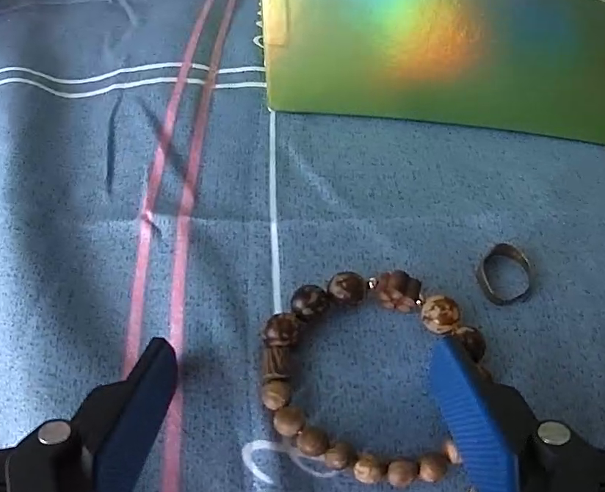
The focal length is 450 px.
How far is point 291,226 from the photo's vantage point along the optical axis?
15.5 centimetres

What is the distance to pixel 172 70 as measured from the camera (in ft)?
0.696

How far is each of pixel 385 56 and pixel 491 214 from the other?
72 millimetres

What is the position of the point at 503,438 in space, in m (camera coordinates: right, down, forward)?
(0.037, 0.036, 0.073)

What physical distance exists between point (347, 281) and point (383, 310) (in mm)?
14

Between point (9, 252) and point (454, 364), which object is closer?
point (454, 364)

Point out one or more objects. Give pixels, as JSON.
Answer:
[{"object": "brown wooden bead bracelet", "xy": [346, 287]}]

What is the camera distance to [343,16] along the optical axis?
5.82 inches

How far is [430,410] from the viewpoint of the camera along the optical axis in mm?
117

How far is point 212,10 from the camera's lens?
0.252 meters

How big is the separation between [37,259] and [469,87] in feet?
0.591

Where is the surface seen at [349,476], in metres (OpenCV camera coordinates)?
(0.012, 0.060, 0.106)

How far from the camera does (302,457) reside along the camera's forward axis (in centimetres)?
11.0

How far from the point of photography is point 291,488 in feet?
0.344

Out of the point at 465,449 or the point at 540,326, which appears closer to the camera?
the point at 465,449

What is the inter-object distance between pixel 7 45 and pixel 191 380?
27.6 cm

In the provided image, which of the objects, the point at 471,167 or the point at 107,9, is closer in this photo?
the point at 471,167

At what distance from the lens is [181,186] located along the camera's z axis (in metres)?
0.166
